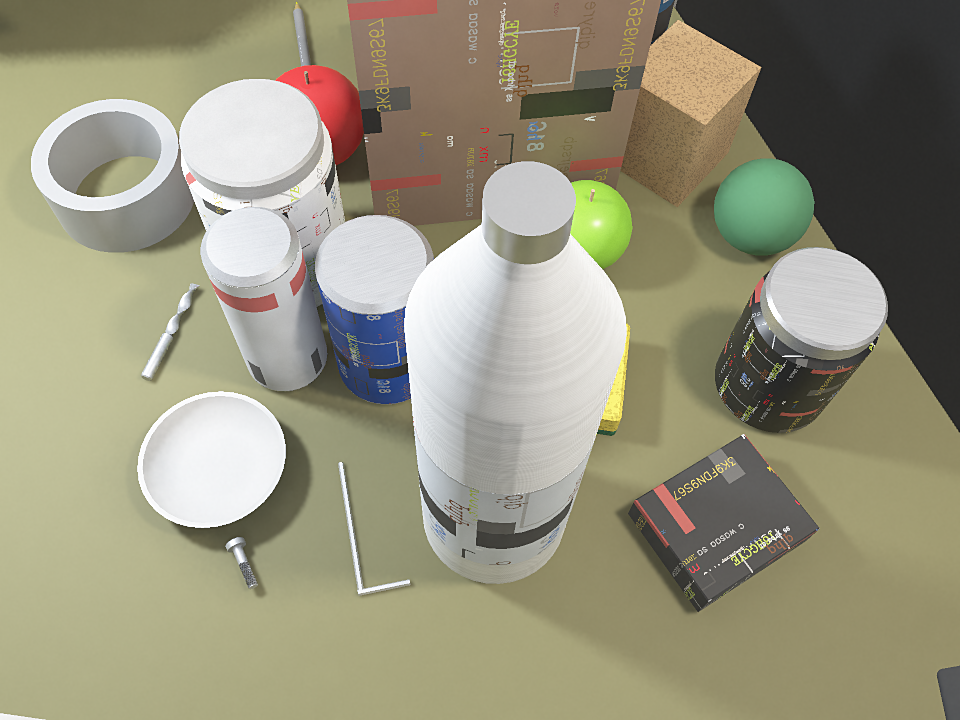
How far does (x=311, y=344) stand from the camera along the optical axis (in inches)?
22.64

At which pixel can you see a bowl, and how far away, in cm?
(211, 459), 58.1 cm

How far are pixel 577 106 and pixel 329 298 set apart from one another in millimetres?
208

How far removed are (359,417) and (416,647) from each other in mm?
150

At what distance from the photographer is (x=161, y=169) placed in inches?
24.88

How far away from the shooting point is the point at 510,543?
1.581 ft

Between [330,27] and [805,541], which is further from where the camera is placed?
[330,27]

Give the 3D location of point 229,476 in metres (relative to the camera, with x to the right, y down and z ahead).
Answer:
(-0.155, 0.072, 0.576)

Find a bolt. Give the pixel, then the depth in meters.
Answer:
[242, 560], 0.547 meters

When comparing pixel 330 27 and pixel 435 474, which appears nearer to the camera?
pixel 435 474

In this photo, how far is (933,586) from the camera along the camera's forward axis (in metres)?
0.56

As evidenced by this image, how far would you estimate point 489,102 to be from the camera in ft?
1.88

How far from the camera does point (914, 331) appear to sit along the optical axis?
983 mm

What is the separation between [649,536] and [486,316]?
11.09 inches

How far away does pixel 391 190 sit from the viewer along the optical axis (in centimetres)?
63.4

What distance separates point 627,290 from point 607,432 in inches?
4.45

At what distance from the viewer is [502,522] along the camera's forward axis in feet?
1.48

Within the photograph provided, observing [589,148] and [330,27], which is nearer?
[589,148]

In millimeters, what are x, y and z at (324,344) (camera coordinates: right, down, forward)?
(-101, -10, 604)
